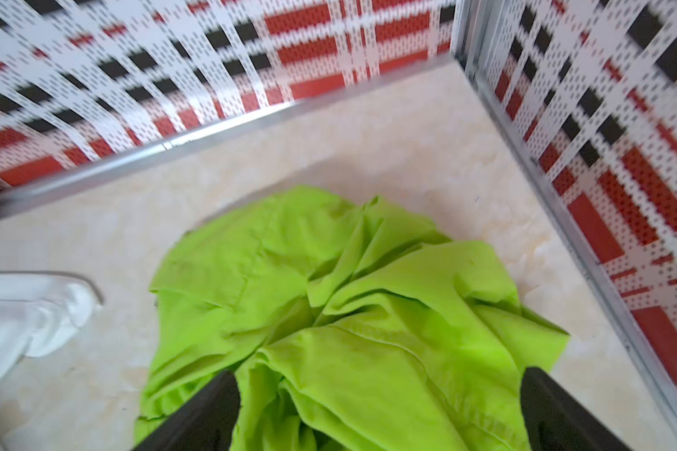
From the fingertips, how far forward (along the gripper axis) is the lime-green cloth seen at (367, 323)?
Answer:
Approximately 7.7 cm
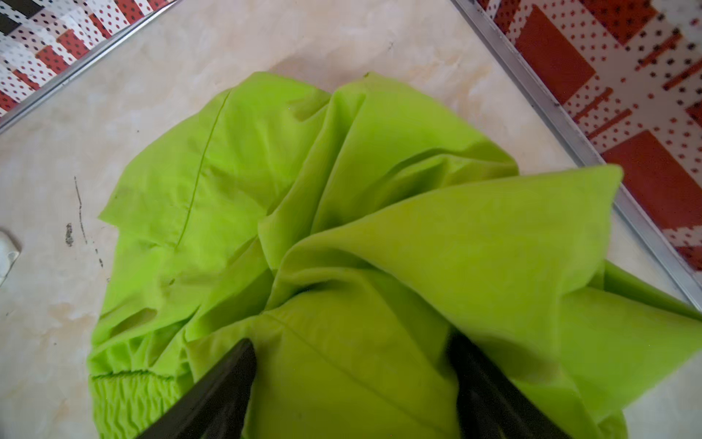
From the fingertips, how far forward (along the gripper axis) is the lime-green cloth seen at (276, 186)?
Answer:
Approximately 6.9 cm
